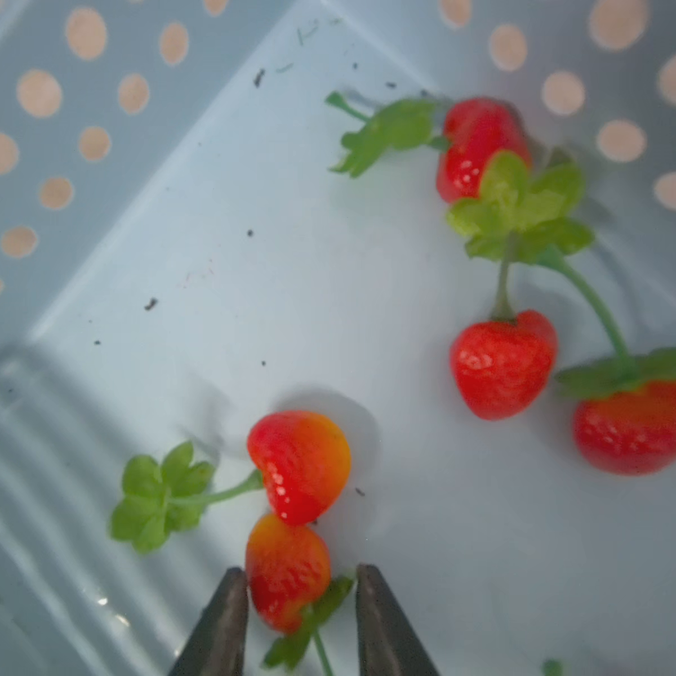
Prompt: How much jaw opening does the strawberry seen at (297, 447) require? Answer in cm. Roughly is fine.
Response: 2 centimeters

